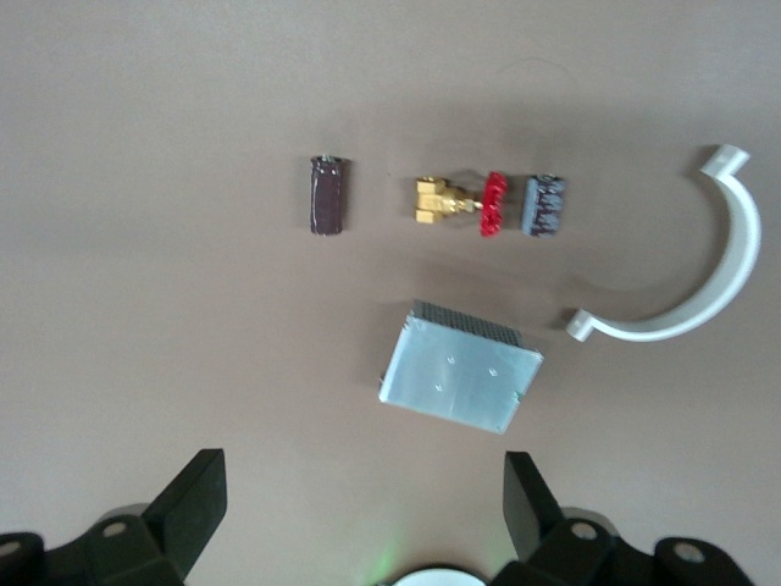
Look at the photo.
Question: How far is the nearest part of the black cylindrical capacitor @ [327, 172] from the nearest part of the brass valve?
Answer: 6.0 centimeters

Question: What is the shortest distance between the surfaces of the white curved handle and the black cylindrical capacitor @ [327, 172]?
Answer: 22.7 centimeters

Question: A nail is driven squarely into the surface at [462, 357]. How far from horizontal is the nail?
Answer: 89°

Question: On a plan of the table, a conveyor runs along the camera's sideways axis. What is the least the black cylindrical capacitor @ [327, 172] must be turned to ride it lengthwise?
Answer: 88°

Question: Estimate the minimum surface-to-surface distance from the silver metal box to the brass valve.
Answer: 7.9 centimeters

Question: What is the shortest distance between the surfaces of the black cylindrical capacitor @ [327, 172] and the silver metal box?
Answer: 9.3 centimeters

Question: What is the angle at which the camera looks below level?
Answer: 65°

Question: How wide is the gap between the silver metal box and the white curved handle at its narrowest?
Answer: 3.3 centimeters

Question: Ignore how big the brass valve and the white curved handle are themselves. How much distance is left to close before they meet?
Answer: 13.9 centimeters

